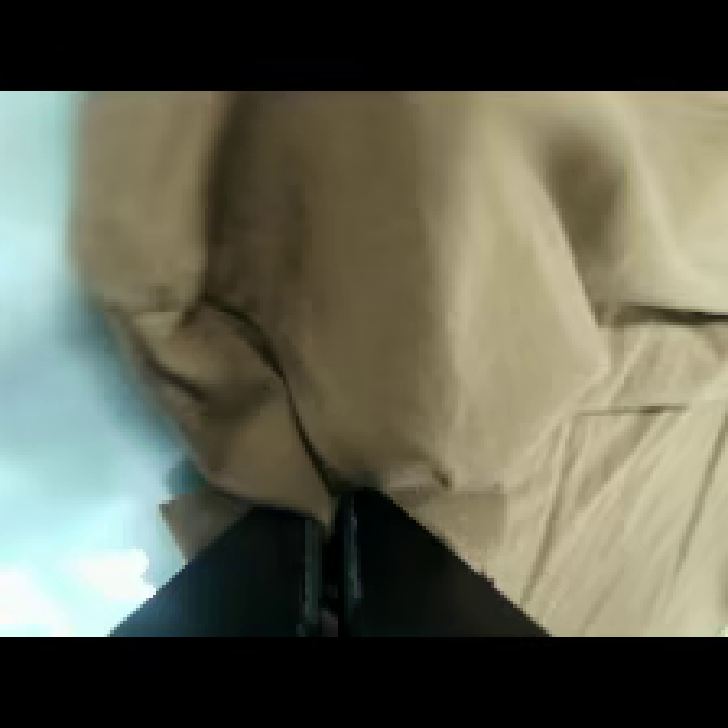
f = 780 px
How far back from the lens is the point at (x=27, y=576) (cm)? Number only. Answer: 16.1
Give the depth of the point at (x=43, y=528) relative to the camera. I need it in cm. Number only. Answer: 15.9
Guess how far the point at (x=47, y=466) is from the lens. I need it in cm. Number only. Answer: 15.5
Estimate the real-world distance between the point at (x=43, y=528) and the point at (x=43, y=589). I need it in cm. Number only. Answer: 1.5
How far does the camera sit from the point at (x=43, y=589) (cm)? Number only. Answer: 16.4
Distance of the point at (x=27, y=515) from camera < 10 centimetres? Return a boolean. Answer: False
